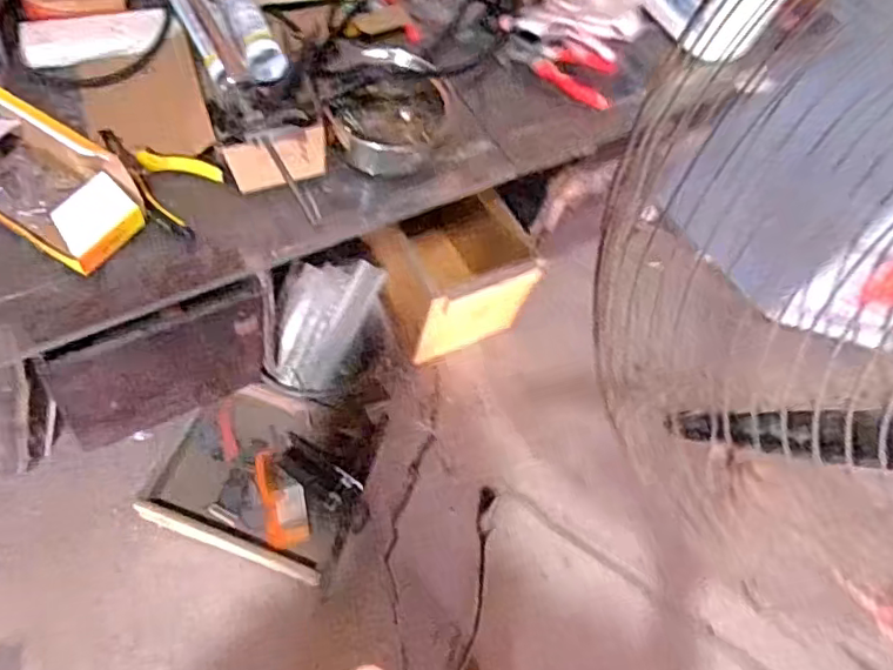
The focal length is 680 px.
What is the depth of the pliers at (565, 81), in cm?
97.0
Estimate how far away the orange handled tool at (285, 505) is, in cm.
137.1
